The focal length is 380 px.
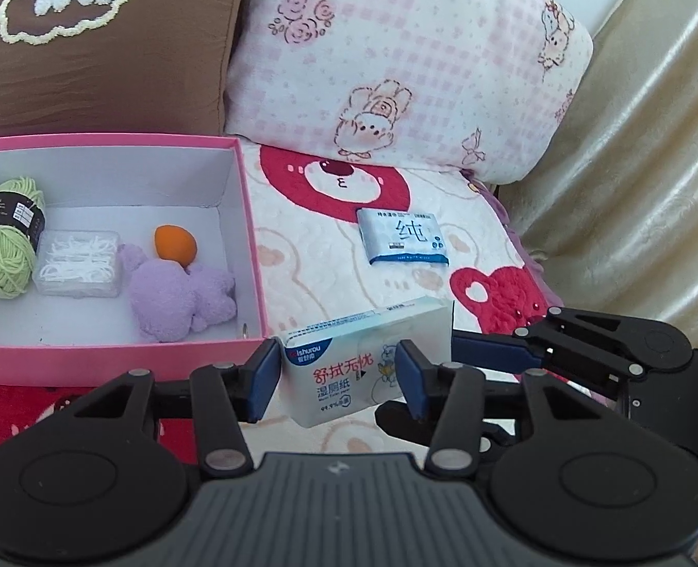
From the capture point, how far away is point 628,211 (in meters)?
0.665

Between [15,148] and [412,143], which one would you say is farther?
[412,143]

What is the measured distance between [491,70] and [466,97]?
0.198 feet

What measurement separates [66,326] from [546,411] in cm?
36.8

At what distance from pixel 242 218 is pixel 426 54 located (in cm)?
34.2

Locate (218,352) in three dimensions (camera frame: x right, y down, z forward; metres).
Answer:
(-0.091, 0.050, 0.257)

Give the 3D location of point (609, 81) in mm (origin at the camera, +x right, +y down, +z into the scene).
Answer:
(588, -435, 624)

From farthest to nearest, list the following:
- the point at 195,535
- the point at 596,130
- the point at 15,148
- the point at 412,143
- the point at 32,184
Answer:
the point at 596,130, the point at 412,143, the point at 32,184, the point at 15,148, the point at 195,535

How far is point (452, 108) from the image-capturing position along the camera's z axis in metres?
0.534

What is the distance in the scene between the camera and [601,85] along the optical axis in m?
0.641

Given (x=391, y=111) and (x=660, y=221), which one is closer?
(x=391, y=111)

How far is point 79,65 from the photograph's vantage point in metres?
0.259

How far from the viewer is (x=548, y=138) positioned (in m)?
0.674

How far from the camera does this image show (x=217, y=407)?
7.9 cm

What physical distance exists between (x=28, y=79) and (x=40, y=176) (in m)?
0.103

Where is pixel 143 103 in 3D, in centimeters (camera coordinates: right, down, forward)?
(-21.5, -18.6, 33.0)

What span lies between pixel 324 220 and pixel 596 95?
2.315ft

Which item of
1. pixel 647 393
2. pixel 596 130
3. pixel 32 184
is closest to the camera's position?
pixel 647 393

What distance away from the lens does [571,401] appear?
78mm

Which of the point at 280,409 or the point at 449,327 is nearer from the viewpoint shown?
the point at 449,327

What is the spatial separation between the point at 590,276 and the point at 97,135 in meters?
0.906

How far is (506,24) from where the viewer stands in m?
0.429

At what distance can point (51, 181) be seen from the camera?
0.293 m
